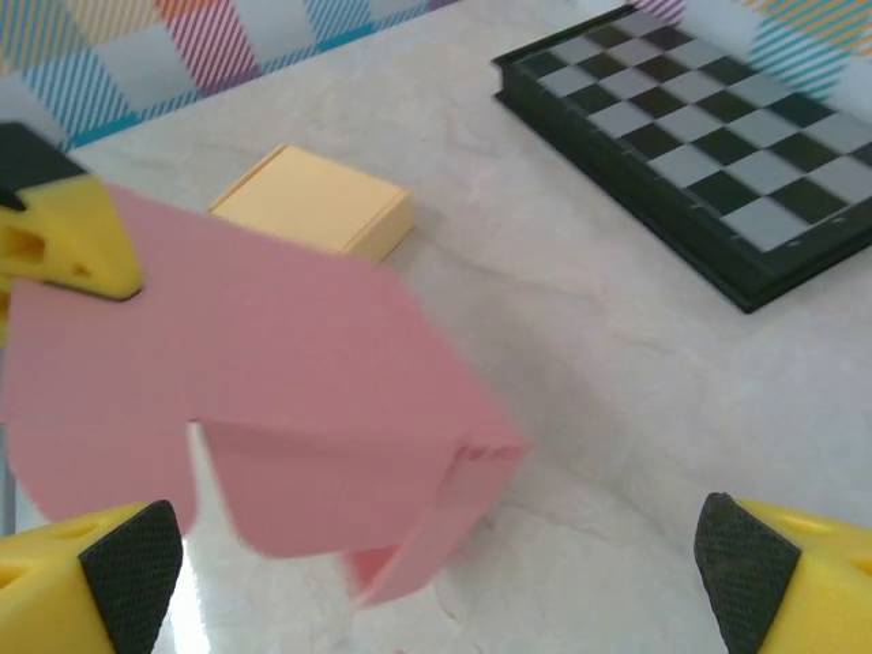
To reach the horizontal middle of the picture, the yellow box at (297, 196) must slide right.
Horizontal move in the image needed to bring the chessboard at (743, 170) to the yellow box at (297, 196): left.
